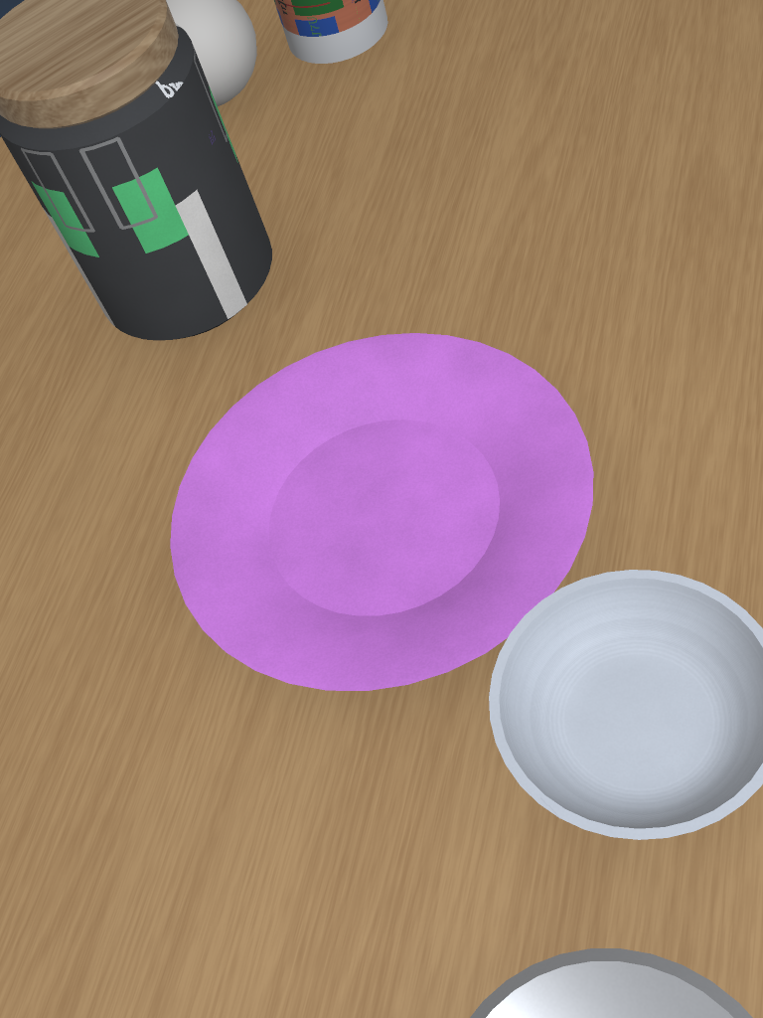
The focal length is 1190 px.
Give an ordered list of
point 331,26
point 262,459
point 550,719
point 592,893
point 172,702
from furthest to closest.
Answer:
point 331,26 > point 262,459 > point 172,702 > point 550,719 > point 592,893

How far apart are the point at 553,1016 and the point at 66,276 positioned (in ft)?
1.252

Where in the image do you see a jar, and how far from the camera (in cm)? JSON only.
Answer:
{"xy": [131, 162], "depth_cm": 41.5}

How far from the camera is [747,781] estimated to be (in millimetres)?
317

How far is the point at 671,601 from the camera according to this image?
358mm

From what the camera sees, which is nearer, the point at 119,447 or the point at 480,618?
the point at 480,618

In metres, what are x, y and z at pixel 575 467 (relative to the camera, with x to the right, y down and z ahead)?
(0.064, -0.014, 0.393)

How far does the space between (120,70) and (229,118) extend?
18.3 centimetres

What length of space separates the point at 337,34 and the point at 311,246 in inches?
5.09

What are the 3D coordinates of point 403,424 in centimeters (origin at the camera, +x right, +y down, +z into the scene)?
(0.8, -3.1, 43.4)

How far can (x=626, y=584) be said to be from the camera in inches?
14.17

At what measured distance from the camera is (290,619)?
0.390 m

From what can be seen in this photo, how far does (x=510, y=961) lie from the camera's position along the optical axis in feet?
1.060

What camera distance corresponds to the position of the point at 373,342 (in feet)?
1.461

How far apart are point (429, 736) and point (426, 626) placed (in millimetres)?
34

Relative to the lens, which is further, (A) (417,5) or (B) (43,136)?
(A) (417,5)

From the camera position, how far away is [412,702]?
0.374 metres

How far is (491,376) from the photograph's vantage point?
0.426m
